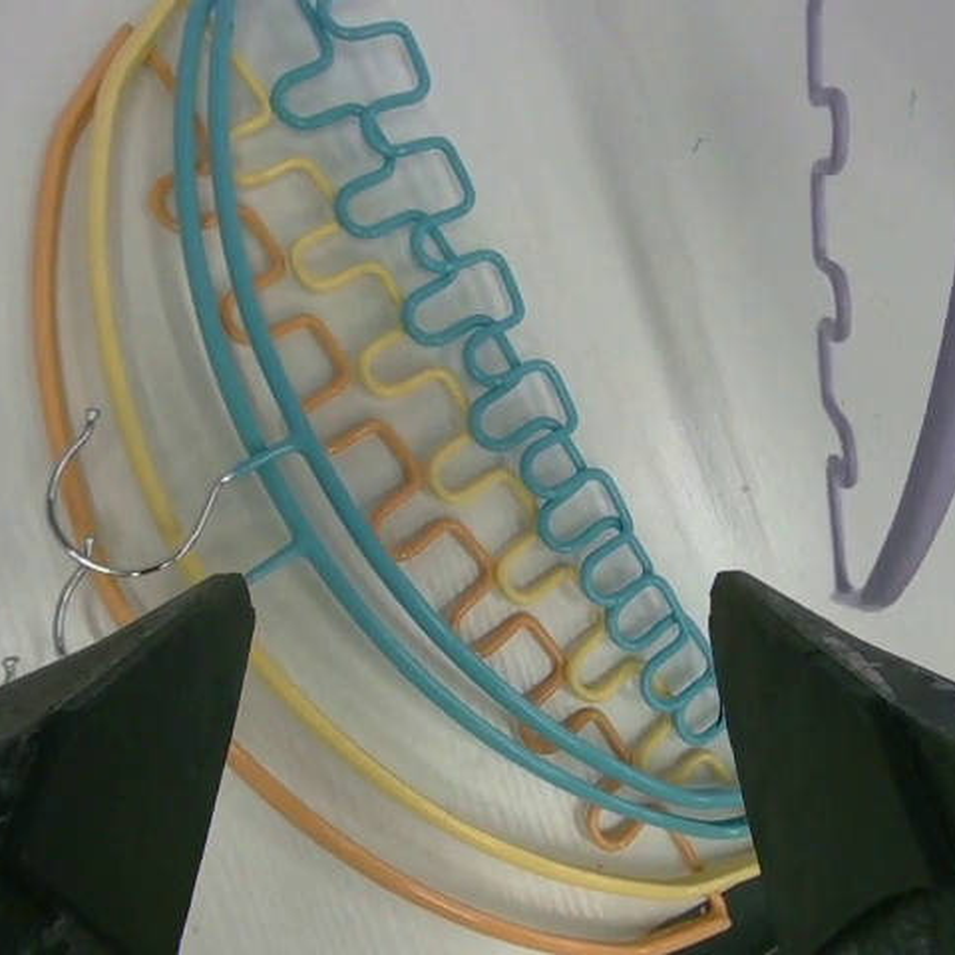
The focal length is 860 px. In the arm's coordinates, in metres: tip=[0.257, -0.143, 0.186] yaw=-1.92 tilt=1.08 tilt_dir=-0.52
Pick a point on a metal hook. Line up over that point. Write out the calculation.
Metal hook: at (92, 416)
Going straight down, the gripper lands at: (346, 608)
Error right in the image ≈ -0.086 m
Error up in the image ≈ 0.064 m
Image right, in the arm's axes = (cos(yaw), sin(yaw)) = (cos(-1.92), sin(-1.92)) = (-0.342, -0.940)
Image up, in the arm's axes = (-sin(yaw), cos(yaw)) = (0.940, -0.342)
Move = error right × image right + error up × image up = -0.086 × (-0.342, -0.940) + 0.064 × (0.940, -0.342) = (0.090, 0.059) m
Goal = tip + move = (0.257, -0.143) + (0.090, 0.059) = (0.347, -0.084) m
Length of the move = √(0.090² + 0.059²) = 0.108 m
Lined up already (within 0.02 m)? 0.108 ≥ 0.02, so no
